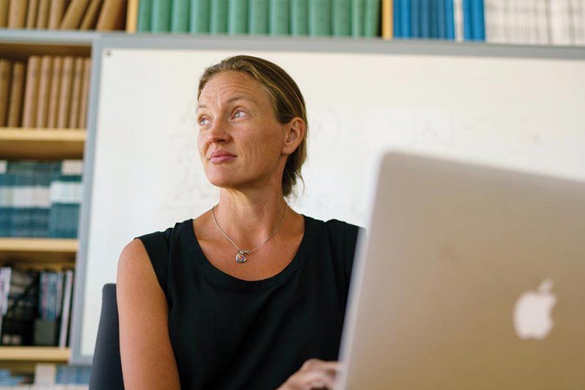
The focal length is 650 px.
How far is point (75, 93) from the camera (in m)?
2.432
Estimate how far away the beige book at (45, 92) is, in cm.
242.0
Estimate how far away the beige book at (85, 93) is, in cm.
242.4
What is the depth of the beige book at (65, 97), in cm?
242.6
